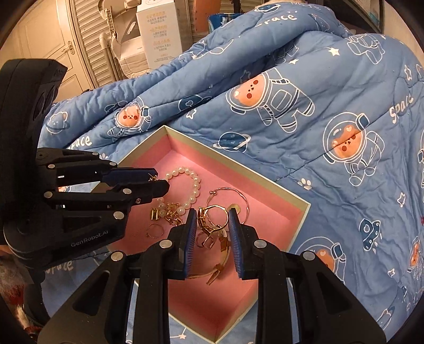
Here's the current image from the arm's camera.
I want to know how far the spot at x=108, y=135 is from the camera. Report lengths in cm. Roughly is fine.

23 cm

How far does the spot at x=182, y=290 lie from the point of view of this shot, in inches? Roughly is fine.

5 in

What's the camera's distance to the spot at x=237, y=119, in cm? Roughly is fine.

21 cm

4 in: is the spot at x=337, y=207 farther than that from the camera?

yep

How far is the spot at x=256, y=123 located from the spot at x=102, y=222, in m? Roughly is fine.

0.20 m

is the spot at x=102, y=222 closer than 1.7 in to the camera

nope

